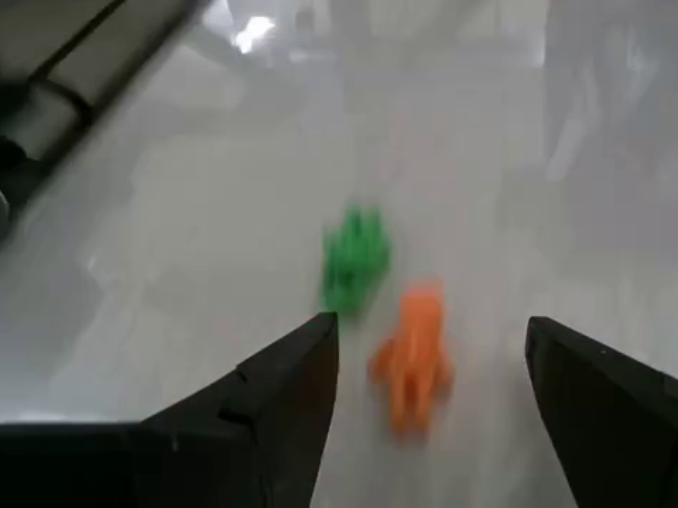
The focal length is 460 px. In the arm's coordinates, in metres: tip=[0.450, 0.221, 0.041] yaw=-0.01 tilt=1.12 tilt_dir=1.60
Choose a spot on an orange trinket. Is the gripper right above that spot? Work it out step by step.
Orange trinket: pixel (411, 369)
Where the gripper would land: (434, 367)
Offset right in the picture ≈ -0.006 m
Offset up in the picture ≈ -0.001 m
Picture right, in the arm's axes = (cos(yaw), sin(yaw)) = (cos(-0.01), sin(-0.01)) = (1.000, -0.010)
Picture up, in the arm's axes = (-sin(yaw), cos(yaw)) = (0.010, 1.000)
Move = offset right × picture right + offset up × picture up = -0.006 × (1.000, -0.010) + (-0.001) × (0.010, 1.000) = (-0.006, -0.001) m
Goal = tip + move = (0.450, 0.221) + (-0.006, -0.001) = (0.444, 0.220) m
Length of the move = √((-0.006)² + (-0.001)²) = 0.006 m
Lined up (within 0.02 m)? 0.006 < 0.02, so yes
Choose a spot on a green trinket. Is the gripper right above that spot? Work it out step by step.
Green trinket: pixel (355, 257)
Where the gripper would land: (434, 367)
Offset right in the picture ≈ -0.021 m
Offset up in the picture ≈ 0.035 m
Picture right, in the arm's axes = (cos(yaw), sin(yaw)) = (cos(-0.01), sin(-0.01)) = (1.000, -0.010)
Picture up, in the arm's axes = (-sin(yaw), cos(yaw)) = (0.010, 1.000)
Move = offset right × picture right + offset up × picture up = -0.021 × (1.000, -0.010) + 0.035 × (0.010, 1.000) = (-0.021, 0.035) m
Goal = tip + move = (0.450, 0.221) + (-0.021, 0.035) = (0.429, 0.256) m
Length of the move = √((-0.021)² + 0.035²) = 0.041 m
Lined up (within 0.02 m)? 0.041 ≥ 0.02, so no
